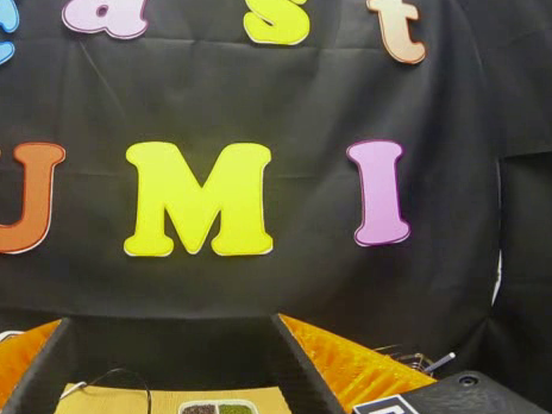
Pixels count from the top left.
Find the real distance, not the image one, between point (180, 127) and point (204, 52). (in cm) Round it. 23
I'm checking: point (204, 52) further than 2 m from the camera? No
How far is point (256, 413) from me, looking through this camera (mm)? 660
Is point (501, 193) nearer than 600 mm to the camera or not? No
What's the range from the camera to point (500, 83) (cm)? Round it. 98
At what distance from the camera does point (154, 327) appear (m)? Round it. 0.80
